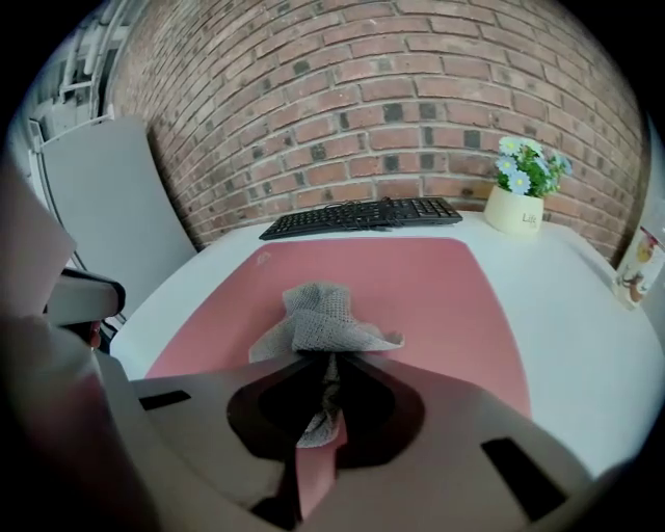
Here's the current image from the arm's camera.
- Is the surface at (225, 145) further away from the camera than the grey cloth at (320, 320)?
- Yes.
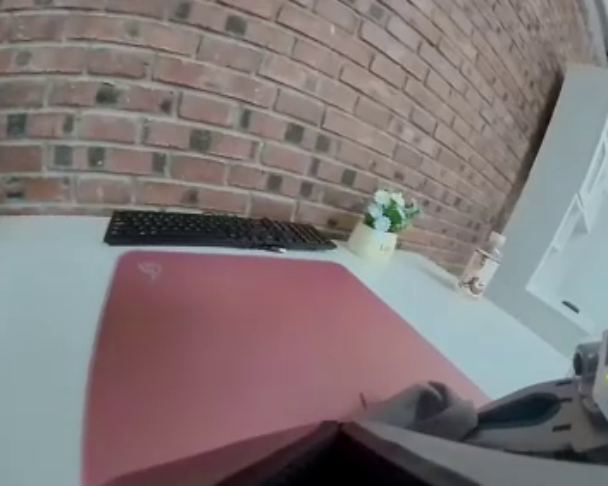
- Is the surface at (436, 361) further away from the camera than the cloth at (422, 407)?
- Yes.
